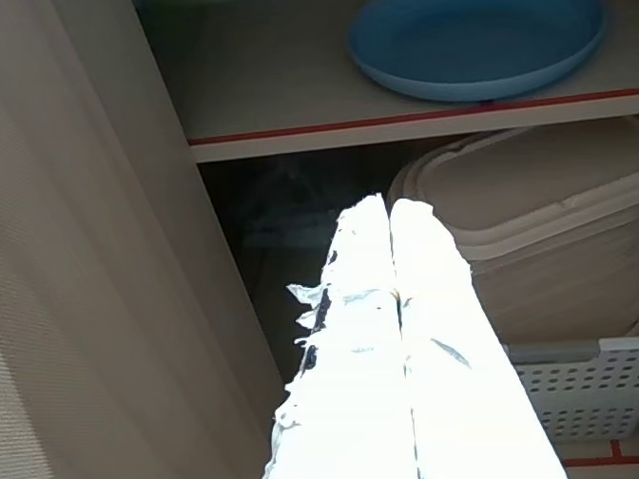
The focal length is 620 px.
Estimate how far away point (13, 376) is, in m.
0.249
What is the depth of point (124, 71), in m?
0.353
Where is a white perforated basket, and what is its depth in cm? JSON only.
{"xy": [611, 376], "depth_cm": 57.7}
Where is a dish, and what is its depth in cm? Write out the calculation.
Position in the image: (476, 32)
Edge pixels: (347, 35), (606, 35)
Apparent size = 606 − 347 = 259 px
Physical size ≈ 19.4 cm
Depth = focal length × physical size / apparent size = 620 × 19.4 / 259 = 46.4 cm
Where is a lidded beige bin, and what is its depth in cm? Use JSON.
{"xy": [546, 205], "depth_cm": 49.2}
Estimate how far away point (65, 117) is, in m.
0.289
